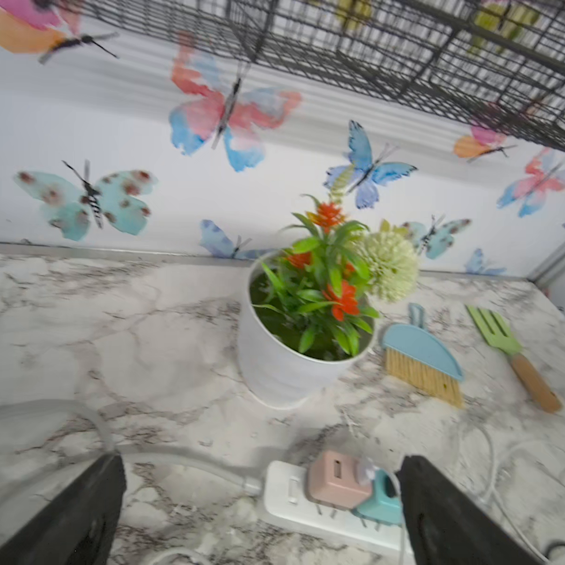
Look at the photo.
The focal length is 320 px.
The pink charger located at <334, 487>: how wide? 5.0 cm.
